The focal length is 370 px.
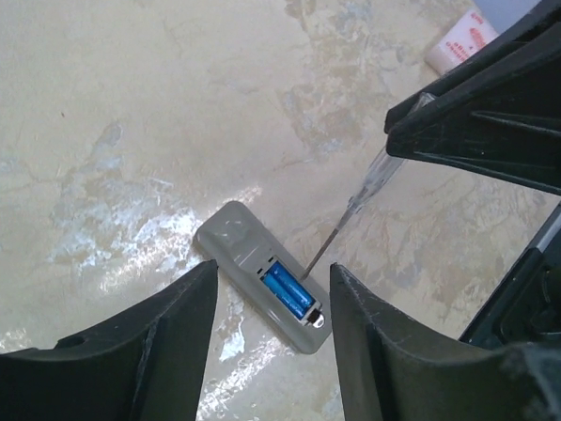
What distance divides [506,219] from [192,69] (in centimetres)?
38.1

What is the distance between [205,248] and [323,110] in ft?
0.624

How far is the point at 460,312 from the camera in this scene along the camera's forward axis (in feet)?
1.175

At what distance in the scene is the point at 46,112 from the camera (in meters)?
0.280

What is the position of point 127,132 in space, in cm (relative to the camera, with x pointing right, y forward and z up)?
(-12.3, 29.7, 6.3)

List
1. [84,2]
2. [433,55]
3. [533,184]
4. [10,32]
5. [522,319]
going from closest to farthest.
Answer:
[533,184]
[10,32]
[84,2]
[522,319]
[433,55]

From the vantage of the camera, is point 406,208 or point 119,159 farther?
point 406,208

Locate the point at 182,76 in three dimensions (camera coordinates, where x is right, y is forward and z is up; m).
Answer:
(-0.087, 0.328, 0.119)

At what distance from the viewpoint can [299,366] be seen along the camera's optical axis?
0.289 m

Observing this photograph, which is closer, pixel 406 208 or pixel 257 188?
pixel 257 188

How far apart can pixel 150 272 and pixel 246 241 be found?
7.4 cm

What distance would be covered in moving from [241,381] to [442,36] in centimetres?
47.8

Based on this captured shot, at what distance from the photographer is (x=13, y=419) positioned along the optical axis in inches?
1.75

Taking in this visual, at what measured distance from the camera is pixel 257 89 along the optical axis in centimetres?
35.1

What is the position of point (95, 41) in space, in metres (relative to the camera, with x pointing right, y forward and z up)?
(-0.155, 0.309, 0.141)

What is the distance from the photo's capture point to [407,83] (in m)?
0.426

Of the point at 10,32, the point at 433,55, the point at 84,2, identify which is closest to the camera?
the point at 10,32

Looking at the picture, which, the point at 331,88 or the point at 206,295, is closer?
the point at 206,295

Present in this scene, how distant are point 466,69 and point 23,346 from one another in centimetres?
29.6

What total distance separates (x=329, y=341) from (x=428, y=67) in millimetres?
352

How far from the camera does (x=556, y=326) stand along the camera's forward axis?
0.374 metres

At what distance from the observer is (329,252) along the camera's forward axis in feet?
1.075

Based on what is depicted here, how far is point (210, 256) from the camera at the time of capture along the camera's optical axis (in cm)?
27.9
